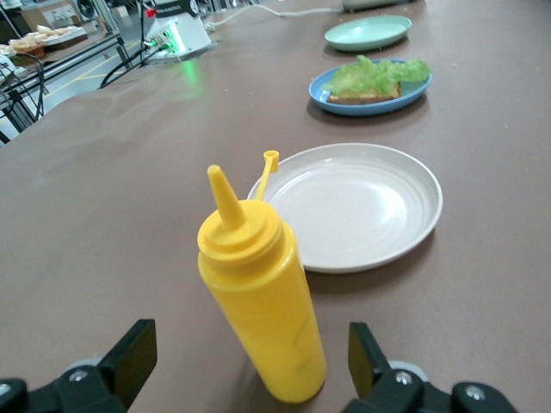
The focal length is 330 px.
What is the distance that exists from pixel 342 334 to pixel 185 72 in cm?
84.0

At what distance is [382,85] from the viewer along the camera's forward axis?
52.0 centimetres

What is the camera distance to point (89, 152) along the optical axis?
61.1cm

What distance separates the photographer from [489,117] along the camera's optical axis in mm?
449

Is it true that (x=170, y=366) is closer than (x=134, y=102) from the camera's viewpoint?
Yes

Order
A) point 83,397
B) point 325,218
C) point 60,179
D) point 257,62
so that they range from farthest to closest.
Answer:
1. point 257,62
2. point 60,179
3. point 325,218
4. point 83,397

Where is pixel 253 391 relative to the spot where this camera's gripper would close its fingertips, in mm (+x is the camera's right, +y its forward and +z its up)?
(-6, 74, -72)

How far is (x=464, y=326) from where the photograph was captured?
9.58 inches

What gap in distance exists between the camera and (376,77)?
0.537 m

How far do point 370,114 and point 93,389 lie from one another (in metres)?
0.488

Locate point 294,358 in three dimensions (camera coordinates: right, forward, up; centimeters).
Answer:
(0.9, 19.1, -8.7)

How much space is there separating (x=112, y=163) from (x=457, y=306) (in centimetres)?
53.8

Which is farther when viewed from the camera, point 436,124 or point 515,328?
point 436,124

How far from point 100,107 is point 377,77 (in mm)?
647

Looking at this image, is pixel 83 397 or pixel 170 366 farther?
pixel 170 366

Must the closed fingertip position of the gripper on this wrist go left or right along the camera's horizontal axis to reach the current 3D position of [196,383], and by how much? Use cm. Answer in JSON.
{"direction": "left", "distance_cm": 5.0}

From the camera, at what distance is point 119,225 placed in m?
0.422

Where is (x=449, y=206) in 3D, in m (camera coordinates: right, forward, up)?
(0.175, 0.338, 0.001)

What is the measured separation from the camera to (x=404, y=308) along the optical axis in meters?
0.263

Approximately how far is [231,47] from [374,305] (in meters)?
0.949

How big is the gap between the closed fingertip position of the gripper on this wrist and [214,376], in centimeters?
11.7

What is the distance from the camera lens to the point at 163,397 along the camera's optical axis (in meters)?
0.246

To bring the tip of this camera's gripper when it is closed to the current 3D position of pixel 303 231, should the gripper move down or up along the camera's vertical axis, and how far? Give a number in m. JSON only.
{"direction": "up", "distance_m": 0.036}

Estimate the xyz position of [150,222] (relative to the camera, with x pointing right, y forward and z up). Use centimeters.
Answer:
(-15.9, 41.4, -1.8)

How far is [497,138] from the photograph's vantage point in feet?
1.340

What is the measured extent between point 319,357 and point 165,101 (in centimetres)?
68.8

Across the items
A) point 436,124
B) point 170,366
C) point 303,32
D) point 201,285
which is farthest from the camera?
point 303,32
